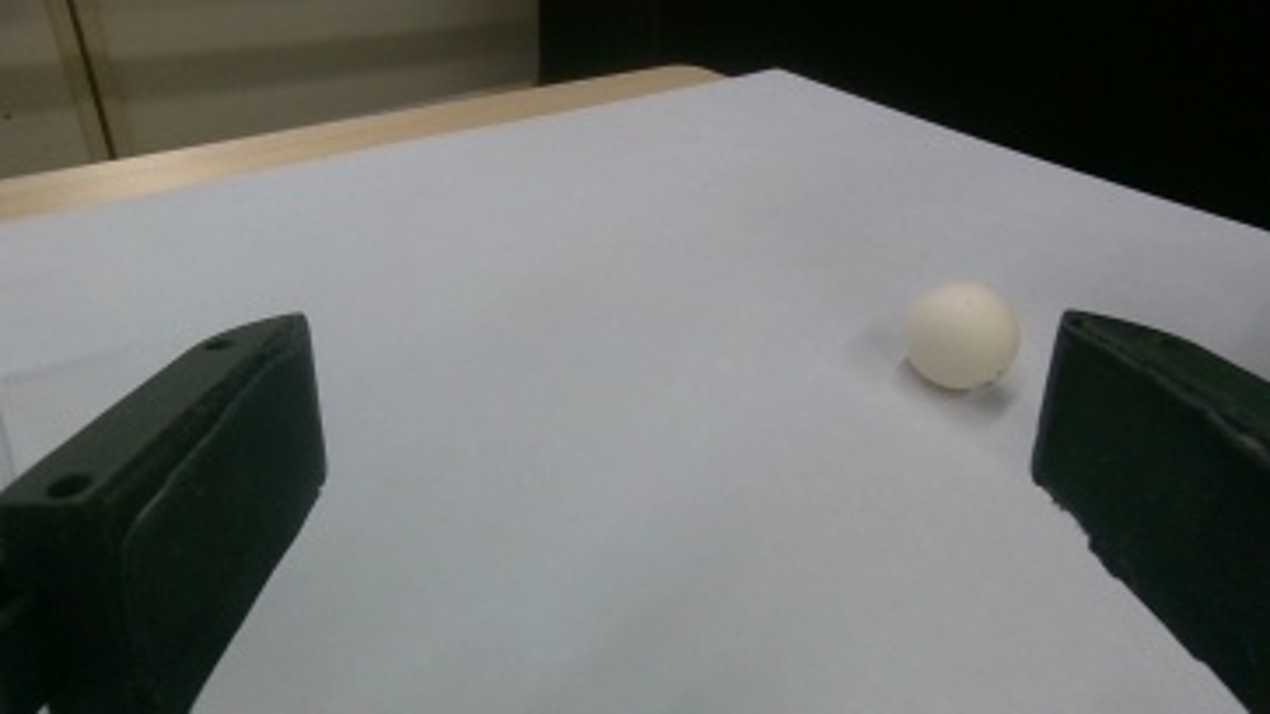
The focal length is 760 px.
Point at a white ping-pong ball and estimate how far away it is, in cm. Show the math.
Pixel: (960, 320)
Opposite edges: (963, 285), (963, 390)
Span in the image = 390 - 285 = 105 px
True span: about 3.8 cm
Depth = focal length * true span / span in the image = 760 * 3.8 / 105 = 27.5 cm
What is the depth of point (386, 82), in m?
1.63
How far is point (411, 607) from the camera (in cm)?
19.3
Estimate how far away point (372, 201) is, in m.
0.38
